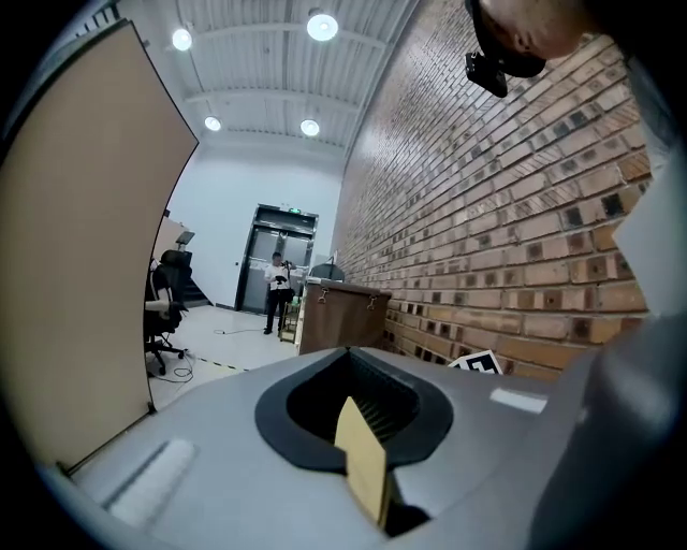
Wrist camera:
farther from lens, the spot at column 478, row 160 or the spot at column 411, row 220 = The spot at column 411, row 220.
farther from lens, the spot at column 377, row 334 or the spot at column 340, row 249 = The spot at column 340, row 249.
farther from lens, the spot at column 381, row 167 or the spot at column 218, row 184 = The spot at column 218, row 184.
the spot at column 453, row 218 observed depth = 0.564 meters.
